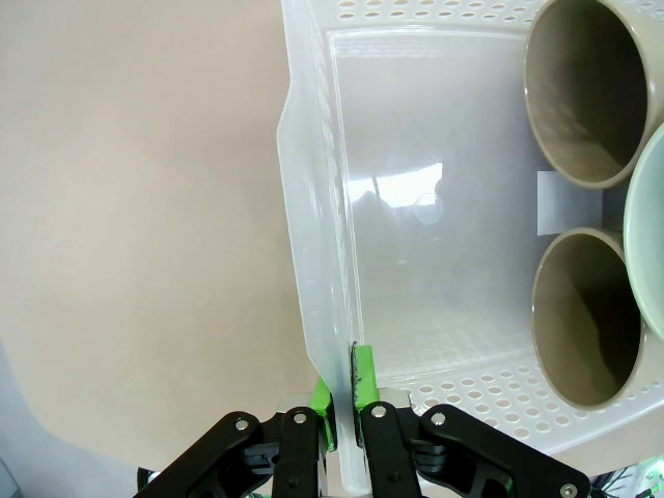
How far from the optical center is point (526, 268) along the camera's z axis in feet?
0.714

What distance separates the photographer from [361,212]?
22.0cm

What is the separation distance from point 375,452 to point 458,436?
0.022 meters

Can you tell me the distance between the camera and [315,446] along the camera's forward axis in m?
0.084

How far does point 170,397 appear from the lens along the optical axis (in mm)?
283

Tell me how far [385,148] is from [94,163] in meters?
0.209

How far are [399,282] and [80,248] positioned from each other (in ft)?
0.814

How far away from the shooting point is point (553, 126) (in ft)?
0.535

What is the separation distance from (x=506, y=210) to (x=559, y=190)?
39 millimetres

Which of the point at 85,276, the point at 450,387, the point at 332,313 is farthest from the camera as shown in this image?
the point at 85,276

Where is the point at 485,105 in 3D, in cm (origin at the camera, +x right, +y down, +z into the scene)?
(8.9, -8.6, 19.5)

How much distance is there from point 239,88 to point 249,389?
21.2 centimetres

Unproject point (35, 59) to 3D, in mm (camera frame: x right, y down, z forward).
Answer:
(-256, -168, 219)

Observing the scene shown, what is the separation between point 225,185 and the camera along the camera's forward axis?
0.228 m

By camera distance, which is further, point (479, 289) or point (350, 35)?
point (479, 289)

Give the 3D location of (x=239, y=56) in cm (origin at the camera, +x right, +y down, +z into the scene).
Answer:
(-5.7, -12.1, 20.5)

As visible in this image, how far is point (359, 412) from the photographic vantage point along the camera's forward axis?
0.340ft

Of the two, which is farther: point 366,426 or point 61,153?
point 61,153

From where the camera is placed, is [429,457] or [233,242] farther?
[233,242]

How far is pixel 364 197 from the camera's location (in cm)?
21.8

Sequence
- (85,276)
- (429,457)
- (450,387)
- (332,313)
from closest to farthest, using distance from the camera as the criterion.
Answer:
(429,457) → (332,313) → (450,387) → (85,276)

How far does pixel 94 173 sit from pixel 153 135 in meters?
0.062

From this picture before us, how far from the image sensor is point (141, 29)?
0.675 feet
